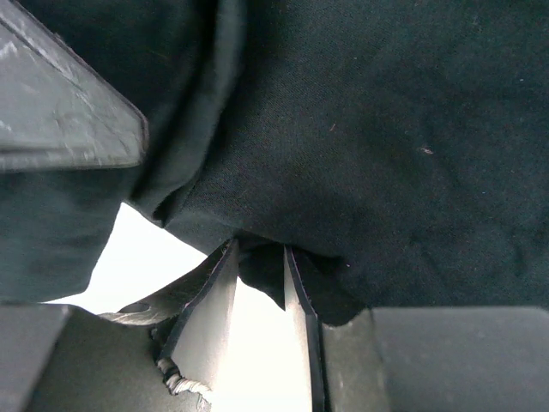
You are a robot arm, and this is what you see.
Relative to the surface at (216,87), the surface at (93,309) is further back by 11.9 cm.
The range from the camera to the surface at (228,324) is 12.3 cm.
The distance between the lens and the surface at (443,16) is 9.5 cm.
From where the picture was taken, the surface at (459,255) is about 10.9 cm away.
